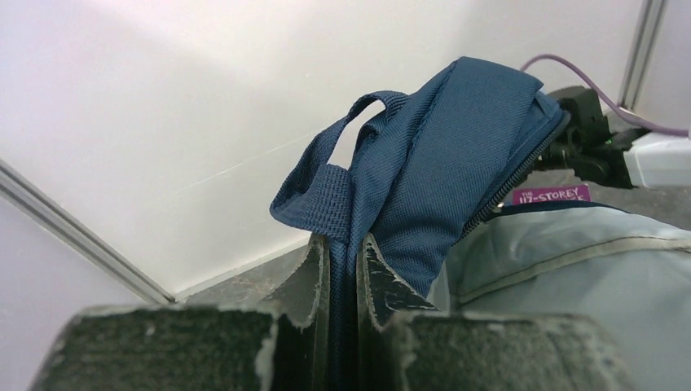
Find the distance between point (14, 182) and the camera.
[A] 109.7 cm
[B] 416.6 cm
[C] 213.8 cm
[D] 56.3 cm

[D]

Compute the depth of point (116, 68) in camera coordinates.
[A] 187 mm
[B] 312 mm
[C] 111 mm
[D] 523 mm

[D]

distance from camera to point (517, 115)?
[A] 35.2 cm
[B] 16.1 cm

[B]

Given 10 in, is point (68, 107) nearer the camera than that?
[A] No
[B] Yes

[A]

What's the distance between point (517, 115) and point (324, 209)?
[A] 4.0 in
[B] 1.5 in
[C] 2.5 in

[A]

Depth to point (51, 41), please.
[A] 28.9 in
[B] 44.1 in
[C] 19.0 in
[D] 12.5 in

[C]

